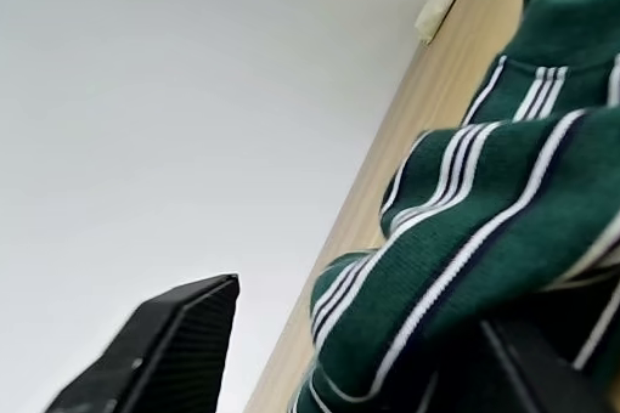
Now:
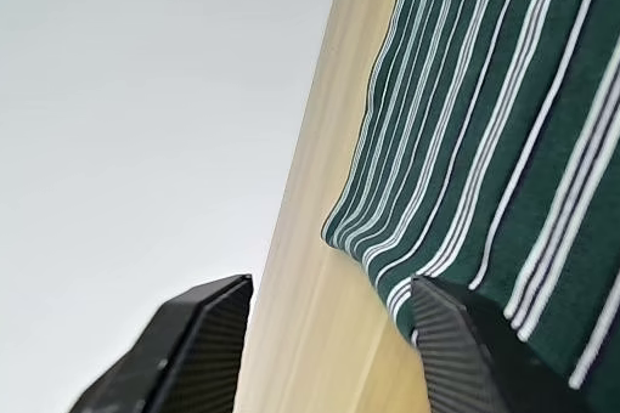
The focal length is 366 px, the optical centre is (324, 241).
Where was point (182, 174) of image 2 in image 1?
hidden
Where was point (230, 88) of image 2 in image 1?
[271, 236]
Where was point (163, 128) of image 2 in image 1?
[211, 257]
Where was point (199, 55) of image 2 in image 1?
[255, 210]
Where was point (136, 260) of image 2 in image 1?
hidden
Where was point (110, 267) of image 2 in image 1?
hidden
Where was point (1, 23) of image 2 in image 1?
[120, 167]
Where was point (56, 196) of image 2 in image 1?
[110, 295]
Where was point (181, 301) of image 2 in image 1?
on the gripper
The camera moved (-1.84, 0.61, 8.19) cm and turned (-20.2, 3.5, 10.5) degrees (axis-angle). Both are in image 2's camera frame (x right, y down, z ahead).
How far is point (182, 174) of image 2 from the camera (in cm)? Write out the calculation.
Same point in image 1: hidden, so can't triangulate
Estimated depth ≈ 50.8 cm
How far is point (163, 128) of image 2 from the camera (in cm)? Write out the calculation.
Same point in image 1: (211, 257)
Lens distortion: small
Without the rotation = (211, 257) rotated by (20.2, -3.5, -10.5) degrees = (174, 148)
Disparity in y = 148 - 128 = 20 px
Pixels from centre = 148 - 241 = -93 px
Depth = (focal length × move down - pixels from centre × move ahead) / disparity = (366 × 0.61 - (-93) × 8.19) / 20 = (223.26 - (-761.67)) / 20 = 984.93 / 20 = 49.2 cm
